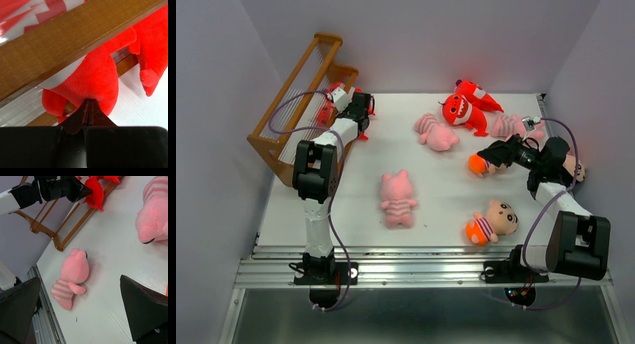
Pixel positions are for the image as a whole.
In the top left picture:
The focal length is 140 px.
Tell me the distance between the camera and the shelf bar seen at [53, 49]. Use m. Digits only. 0.059
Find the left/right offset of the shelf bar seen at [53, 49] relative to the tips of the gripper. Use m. 0.013 to the left
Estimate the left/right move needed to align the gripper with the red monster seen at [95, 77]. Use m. 0.005 to the right
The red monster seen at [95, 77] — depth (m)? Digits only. 0.127
